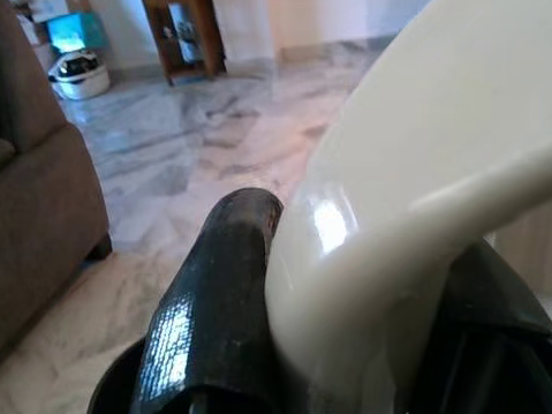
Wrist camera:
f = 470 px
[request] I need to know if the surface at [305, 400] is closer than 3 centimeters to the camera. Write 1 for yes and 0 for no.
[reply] 0
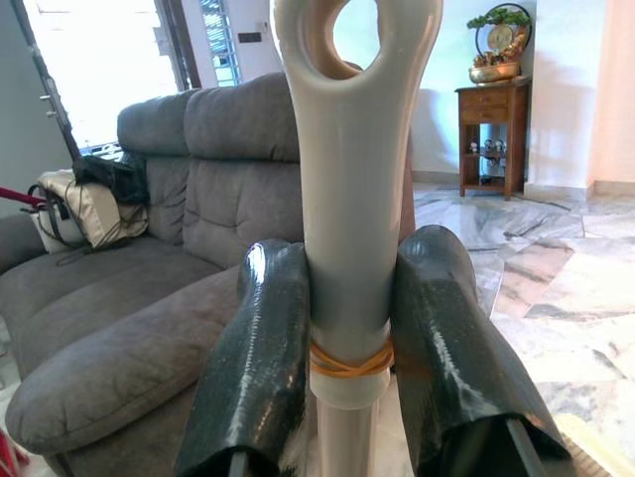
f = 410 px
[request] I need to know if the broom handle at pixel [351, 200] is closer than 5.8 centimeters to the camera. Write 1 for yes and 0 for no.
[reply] 0
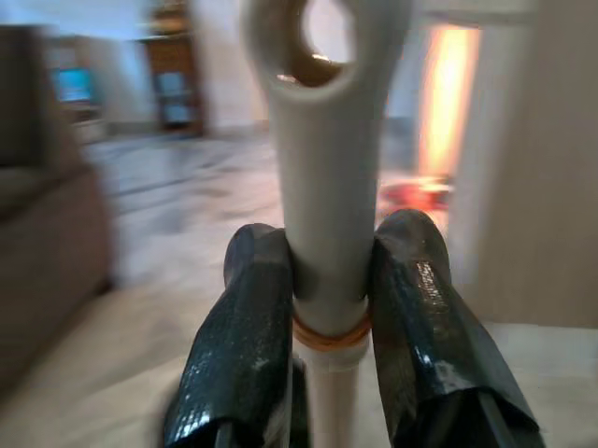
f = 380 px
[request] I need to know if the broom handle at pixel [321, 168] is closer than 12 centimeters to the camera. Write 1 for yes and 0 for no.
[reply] 1
